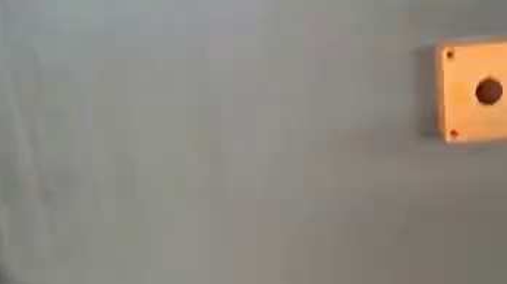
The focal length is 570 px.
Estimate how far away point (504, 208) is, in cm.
51.0
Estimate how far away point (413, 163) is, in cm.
49.9
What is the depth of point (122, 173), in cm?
50.4
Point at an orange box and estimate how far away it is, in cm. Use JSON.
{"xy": [484, 78], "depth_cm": 45.0}
